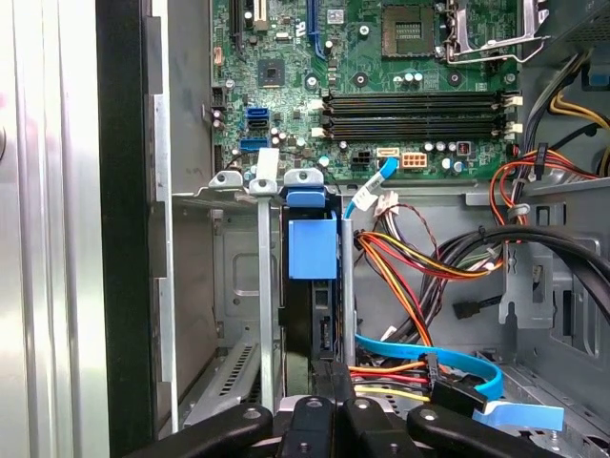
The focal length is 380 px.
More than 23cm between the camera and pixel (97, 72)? No
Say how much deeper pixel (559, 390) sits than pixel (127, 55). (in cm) 10.9
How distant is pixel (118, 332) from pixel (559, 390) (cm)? 28.5
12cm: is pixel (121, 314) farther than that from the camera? Yes
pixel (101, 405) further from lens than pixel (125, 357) Yes
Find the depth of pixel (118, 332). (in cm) 15.4
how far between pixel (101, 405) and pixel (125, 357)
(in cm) 24.1
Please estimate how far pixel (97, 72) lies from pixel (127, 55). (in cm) 1.4
